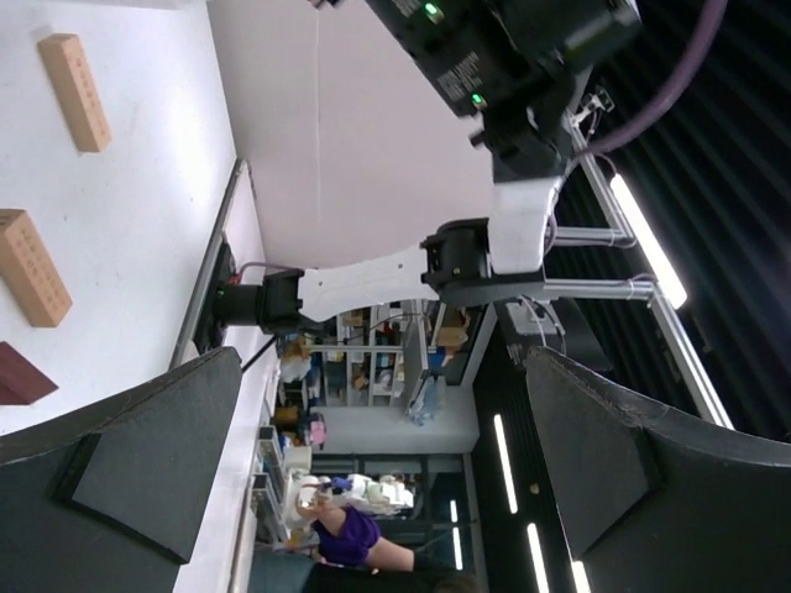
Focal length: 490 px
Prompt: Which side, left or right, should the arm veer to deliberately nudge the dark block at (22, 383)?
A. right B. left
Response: B. left

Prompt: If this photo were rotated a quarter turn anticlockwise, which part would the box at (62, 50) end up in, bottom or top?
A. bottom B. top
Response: A. bottom

